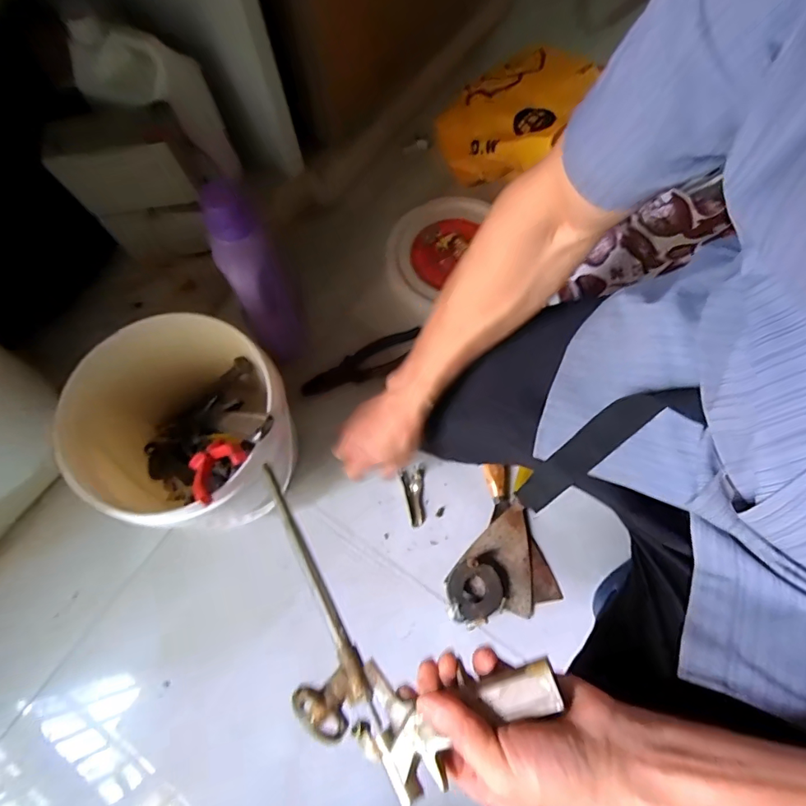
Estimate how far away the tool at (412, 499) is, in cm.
65.2
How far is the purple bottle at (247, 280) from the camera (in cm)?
56.5
